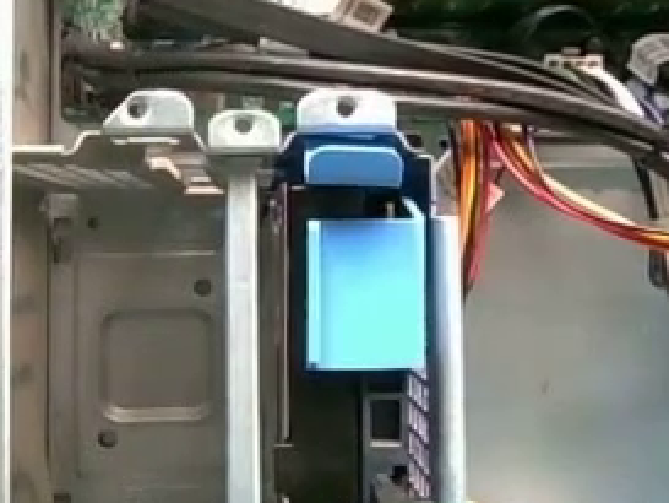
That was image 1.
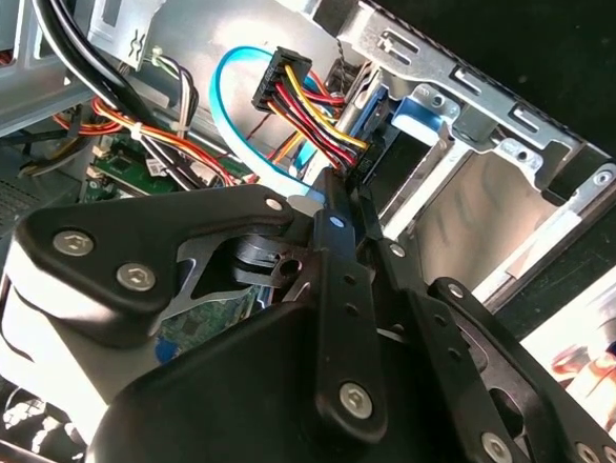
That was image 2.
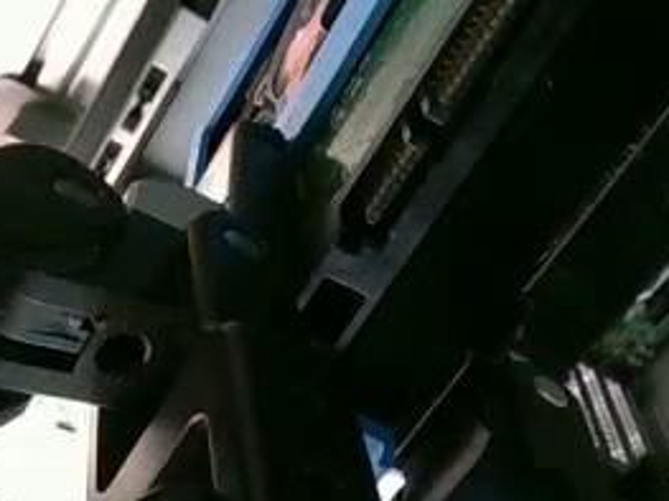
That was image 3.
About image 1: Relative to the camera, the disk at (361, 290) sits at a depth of 0.169m.
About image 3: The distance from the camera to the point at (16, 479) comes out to 0.675m.
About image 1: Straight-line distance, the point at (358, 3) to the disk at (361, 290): 0.108m.
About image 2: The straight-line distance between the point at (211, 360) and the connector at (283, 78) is 0.115m.
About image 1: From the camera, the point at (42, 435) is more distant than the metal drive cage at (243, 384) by 0.129m.
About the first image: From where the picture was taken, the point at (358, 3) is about 0.249m away.
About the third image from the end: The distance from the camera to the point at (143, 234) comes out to 0.318m.
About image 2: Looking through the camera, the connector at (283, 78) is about 0.153m away.
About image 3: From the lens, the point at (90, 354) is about 0.108m away.
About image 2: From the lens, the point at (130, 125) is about 0.220m away.
